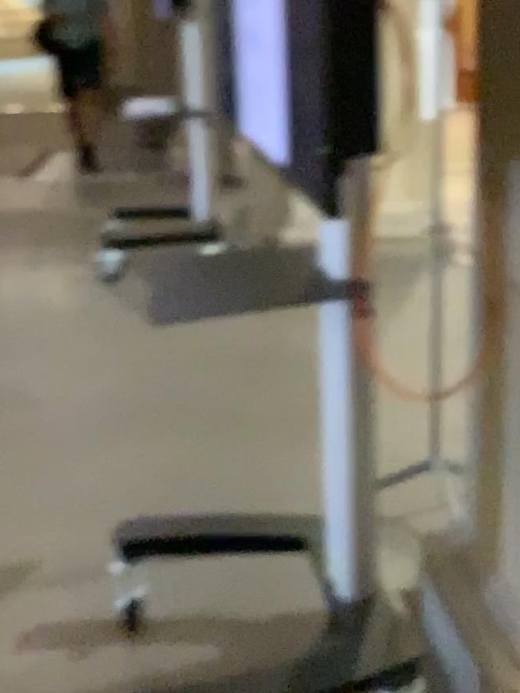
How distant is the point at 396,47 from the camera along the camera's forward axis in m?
2.03

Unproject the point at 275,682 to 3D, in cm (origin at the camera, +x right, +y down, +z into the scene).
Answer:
(3, 62, 242)

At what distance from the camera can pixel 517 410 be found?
2370mm

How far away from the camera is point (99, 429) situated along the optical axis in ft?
14.2

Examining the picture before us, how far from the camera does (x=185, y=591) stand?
10.6ft

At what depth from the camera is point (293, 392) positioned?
4536 mm

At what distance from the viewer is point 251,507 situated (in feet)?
12.1

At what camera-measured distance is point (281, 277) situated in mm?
2765

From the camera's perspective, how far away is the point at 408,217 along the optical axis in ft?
10.3

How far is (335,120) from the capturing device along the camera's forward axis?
73.2 inches
